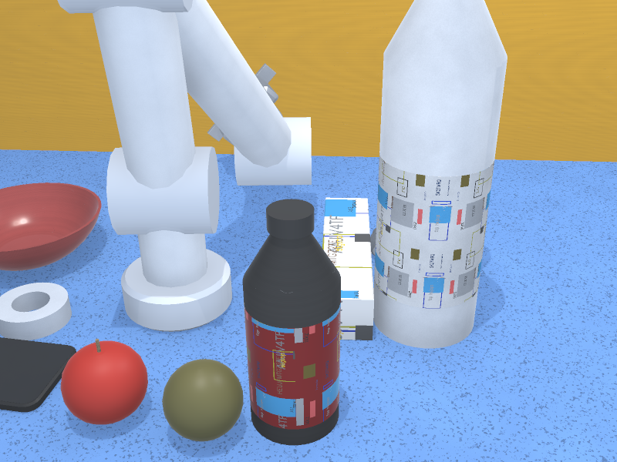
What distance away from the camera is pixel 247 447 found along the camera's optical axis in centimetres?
47.7

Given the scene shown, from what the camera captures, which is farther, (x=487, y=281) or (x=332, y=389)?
(x=487, y=281)

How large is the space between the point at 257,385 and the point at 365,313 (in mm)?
135

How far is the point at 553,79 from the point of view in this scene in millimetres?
1027

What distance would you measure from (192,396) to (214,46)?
26.3 centimetres

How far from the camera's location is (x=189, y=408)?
1.482ft

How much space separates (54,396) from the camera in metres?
0.524

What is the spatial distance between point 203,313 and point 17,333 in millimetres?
157

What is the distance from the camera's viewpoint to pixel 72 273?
68.1 centimetres

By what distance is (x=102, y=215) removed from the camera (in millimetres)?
792

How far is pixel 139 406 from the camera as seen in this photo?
1.684 ft

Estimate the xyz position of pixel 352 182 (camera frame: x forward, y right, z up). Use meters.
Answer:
(0.867, 0.055, 0.061)

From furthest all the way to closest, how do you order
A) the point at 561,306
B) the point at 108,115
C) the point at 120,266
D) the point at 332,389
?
the point at 108,115 > the point at 120,266 > the point at 561,306 > the point at 332,389

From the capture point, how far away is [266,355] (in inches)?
17.59

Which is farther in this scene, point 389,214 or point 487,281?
point 487,281

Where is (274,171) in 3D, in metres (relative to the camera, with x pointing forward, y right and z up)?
(0.723, -0.035, 0.063)

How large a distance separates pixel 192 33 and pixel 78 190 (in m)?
0.316
